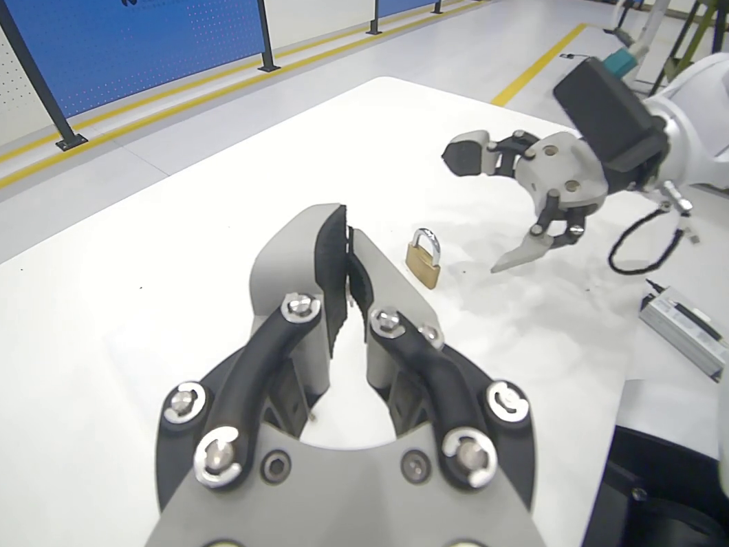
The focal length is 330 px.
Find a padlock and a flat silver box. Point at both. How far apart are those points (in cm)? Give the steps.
Padlock: at (422, 262), depth ≈ 33.9 cm
Flat silver box: at (684, 327), depth ≈ 87.6 cm
Gap across the image ≈ 89.4 cm
Depth gap = 87.6 - 33.9 = 53.7 cm
Total distance = √(gap across the image² + depth gap²) = √(89.4² + 53.7²) = 104.3 cm
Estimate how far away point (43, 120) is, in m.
1.58
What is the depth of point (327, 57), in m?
2.69
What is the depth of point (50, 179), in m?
1.47
